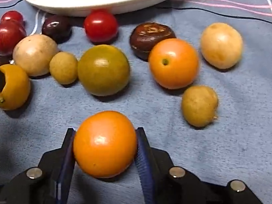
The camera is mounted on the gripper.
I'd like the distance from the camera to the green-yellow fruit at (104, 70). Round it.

~14 centimetres.

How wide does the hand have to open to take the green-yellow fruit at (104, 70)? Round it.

~4 centimetres.

